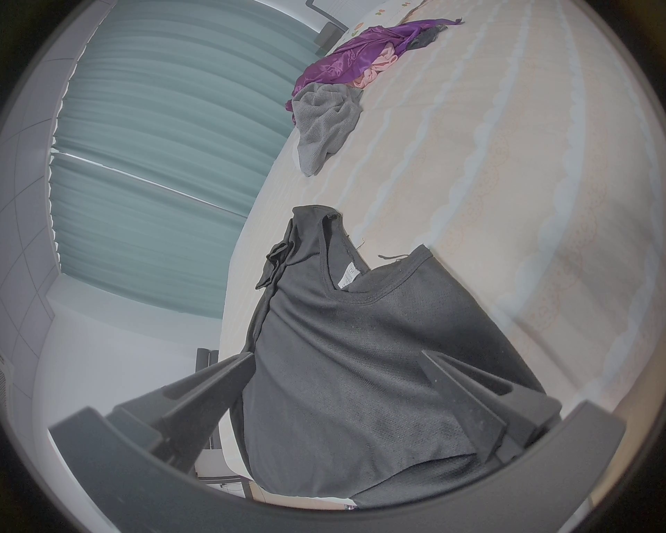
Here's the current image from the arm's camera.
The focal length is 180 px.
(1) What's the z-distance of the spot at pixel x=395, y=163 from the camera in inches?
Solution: 7.2
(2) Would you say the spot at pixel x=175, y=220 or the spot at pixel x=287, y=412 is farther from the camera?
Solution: spot at pixel x=175, y=220
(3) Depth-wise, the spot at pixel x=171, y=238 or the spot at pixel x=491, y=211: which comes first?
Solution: spot at pixel x=491, y=211
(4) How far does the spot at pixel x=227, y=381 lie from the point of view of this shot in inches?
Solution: 2.5
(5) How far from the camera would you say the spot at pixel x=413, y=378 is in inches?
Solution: 4.0
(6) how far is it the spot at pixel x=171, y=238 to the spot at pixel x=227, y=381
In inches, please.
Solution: 80.5
